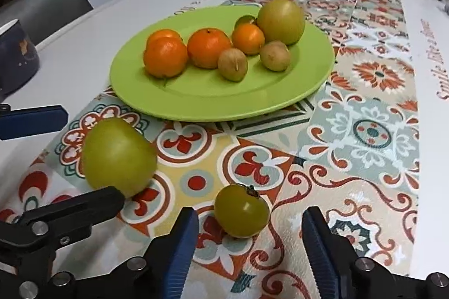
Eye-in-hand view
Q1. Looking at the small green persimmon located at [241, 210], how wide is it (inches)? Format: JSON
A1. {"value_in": 1.2}

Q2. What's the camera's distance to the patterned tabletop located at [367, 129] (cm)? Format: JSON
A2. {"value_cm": 19.3}

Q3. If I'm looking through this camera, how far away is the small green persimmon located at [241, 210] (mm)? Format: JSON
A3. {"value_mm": 127}

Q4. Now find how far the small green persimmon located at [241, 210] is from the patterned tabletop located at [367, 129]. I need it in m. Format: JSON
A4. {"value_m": 0.124}

